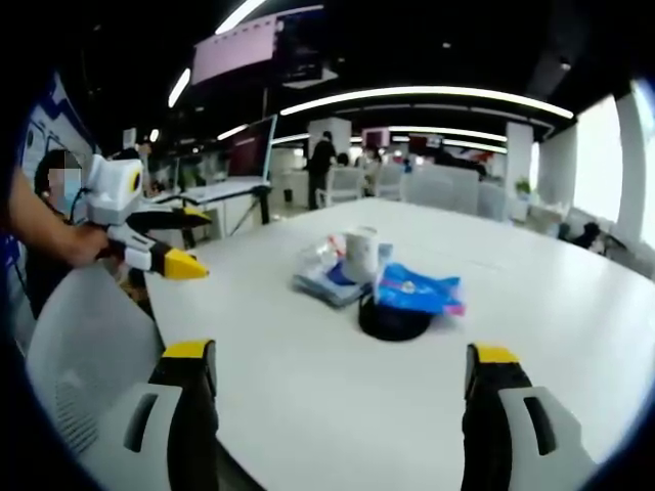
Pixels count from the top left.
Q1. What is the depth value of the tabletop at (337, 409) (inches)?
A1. 6.6 inches.

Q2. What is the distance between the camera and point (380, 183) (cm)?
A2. 295.7 centimetres.

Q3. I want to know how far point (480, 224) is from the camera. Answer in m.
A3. 0.790 metres.

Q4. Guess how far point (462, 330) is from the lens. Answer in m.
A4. 0.257 metres.

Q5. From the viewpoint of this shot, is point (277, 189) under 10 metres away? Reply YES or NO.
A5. YES.

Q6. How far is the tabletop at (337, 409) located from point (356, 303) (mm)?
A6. 182 millimetres.

